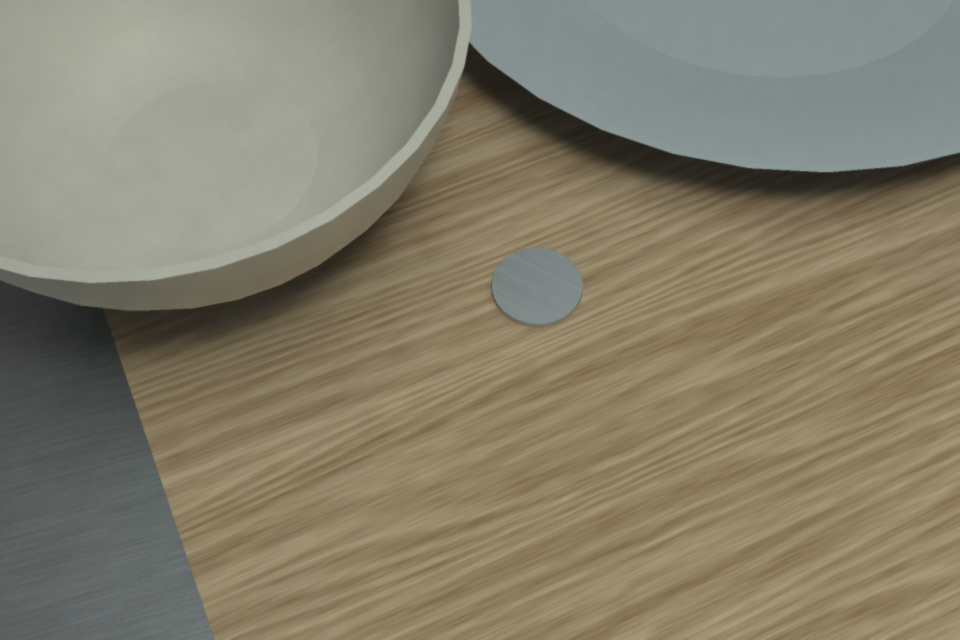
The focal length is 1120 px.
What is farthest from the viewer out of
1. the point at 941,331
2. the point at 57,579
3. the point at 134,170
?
the point at 134,170

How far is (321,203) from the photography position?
317 millimetres

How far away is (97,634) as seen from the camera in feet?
0.859

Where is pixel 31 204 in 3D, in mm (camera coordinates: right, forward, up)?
(-124, 310, 32)

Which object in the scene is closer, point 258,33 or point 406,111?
point 406,111

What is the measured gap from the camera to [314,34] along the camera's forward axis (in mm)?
341

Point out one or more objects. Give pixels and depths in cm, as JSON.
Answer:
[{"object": "coin", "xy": [537, 287], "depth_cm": 30.6}]

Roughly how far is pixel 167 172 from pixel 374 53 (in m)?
0.070

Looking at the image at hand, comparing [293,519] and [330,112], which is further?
[330,112]

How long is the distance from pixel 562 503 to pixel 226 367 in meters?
0.096

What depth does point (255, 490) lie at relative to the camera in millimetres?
279

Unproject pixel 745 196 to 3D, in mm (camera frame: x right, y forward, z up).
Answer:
(76, 323, 36)

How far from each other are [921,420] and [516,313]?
0.352 ft

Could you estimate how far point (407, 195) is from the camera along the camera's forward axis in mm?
325

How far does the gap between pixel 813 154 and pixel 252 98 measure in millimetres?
165

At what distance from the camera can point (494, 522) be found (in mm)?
273

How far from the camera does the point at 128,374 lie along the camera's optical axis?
297mm

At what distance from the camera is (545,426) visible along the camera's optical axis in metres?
0.286
